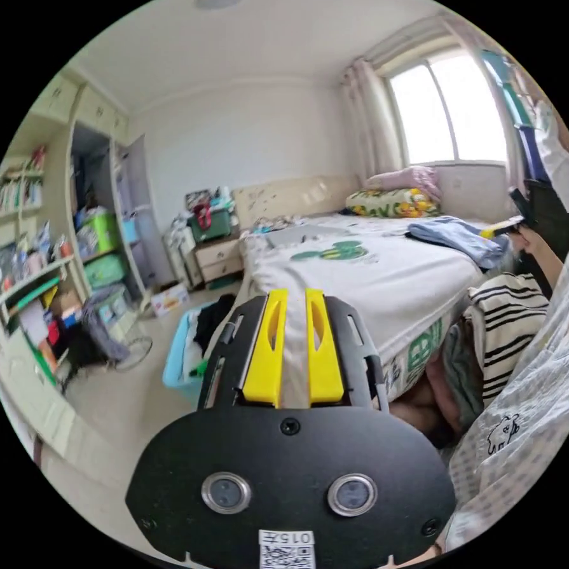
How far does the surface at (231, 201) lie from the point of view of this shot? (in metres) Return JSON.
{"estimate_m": 2.82}
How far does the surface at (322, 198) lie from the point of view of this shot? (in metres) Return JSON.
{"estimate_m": 3.42}
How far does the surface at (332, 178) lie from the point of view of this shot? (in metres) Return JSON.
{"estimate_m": 3.33}
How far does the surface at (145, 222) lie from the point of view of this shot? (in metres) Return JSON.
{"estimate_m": 2.67}
